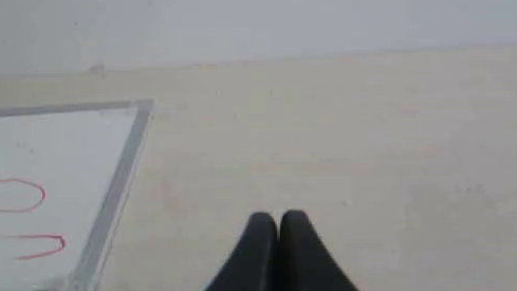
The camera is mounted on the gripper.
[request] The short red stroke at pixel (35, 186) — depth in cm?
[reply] approximately 47.5 cm
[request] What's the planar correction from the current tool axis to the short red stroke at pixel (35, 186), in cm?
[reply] 21.9 cm left, then 15.9 cm down
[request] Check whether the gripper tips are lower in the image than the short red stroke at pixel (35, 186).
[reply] yes
